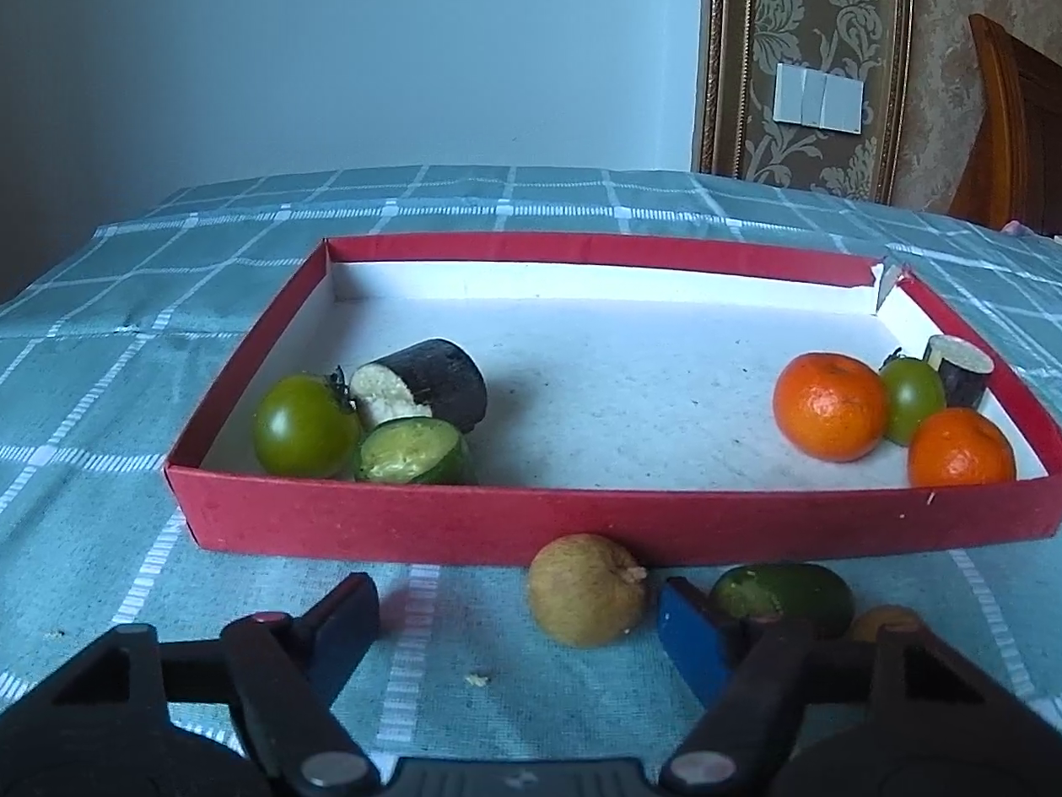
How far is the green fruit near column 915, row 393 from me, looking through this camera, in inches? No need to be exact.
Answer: 8 in.
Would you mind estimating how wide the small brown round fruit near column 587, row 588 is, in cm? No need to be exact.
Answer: 3 cm.
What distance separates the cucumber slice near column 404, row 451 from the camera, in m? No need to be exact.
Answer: 0.17 m.
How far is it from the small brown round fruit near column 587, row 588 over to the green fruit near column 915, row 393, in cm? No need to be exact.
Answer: 16 cm.
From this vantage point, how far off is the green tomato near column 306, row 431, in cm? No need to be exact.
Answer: 18 cm.
